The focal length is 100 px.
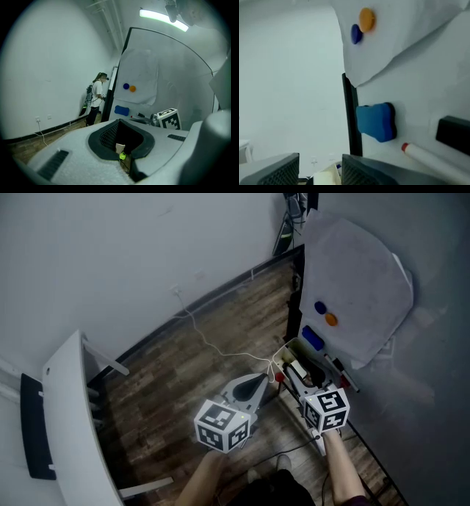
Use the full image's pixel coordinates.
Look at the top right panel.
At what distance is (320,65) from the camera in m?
1.362

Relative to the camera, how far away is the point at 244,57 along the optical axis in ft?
3.191

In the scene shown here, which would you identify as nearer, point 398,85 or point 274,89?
point 398,85

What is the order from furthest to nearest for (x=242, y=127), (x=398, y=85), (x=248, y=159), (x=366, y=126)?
(x=242, y=127)
(x=248, y=159)
(x=366, y=126)
(x=398, y=85)

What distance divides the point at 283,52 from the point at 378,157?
1.605 metres

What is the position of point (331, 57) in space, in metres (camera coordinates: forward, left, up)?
(1.435, 0.300, 0.502)

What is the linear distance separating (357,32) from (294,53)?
1.459m

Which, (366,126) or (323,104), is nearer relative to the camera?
(366,126)

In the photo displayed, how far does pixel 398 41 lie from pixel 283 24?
1938 millimetres

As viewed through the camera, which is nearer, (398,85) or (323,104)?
(398,85)

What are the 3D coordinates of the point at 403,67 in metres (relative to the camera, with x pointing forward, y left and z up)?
(0.092, -0.043, 0.021)

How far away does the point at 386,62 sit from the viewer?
4.09 inches

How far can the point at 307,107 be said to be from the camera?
1.216 m

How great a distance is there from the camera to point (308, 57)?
1.325m

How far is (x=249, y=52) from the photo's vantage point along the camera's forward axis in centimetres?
101.6

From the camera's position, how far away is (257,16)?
1.134 meters

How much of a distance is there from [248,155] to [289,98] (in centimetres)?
97.1

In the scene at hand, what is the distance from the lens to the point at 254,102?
958 mm

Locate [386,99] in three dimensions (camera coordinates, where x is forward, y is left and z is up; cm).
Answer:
(12.0, -3.5, -0.7)

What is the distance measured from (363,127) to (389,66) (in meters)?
0.082

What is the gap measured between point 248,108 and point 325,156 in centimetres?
125.2

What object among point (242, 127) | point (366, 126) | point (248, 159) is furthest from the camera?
point (242, 127)

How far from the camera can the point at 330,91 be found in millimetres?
1351
